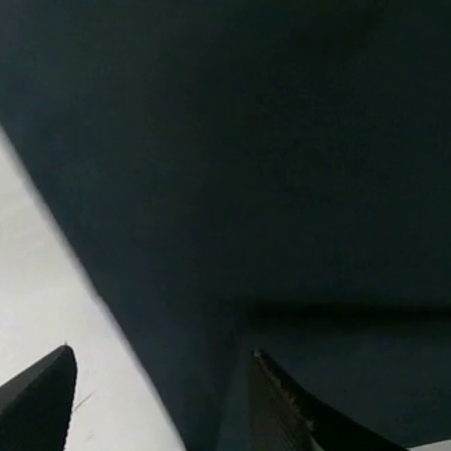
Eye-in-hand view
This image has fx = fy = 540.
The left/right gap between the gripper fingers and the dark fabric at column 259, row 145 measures 0.031 meters right.
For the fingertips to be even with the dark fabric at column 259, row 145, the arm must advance 0.067 meters.
